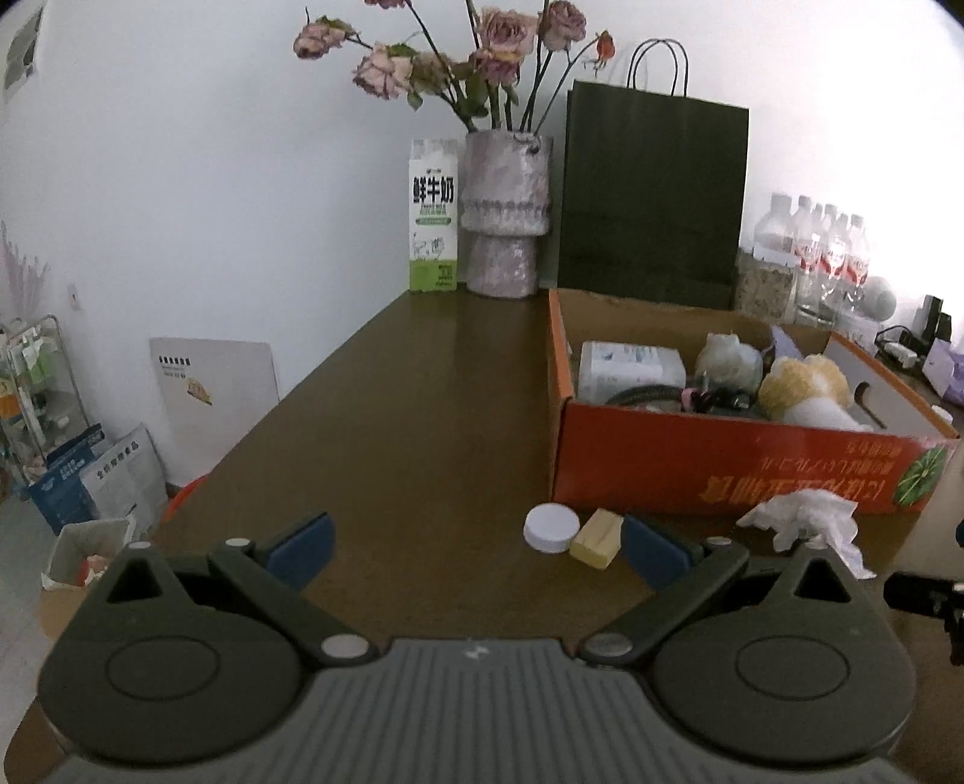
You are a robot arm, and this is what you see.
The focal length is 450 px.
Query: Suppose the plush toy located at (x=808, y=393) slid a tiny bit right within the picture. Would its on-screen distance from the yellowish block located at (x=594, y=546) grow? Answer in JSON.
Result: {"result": "yes"}
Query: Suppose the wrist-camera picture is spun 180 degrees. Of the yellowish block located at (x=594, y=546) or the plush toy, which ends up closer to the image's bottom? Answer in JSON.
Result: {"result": "the plush toy"}
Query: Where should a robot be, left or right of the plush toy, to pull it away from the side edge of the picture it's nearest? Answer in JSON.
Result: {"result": "left"}
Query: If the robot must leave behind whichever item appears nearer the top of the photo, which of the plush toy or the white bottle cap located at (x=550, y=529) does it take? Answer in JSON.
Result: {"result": "the white bottle cap"}
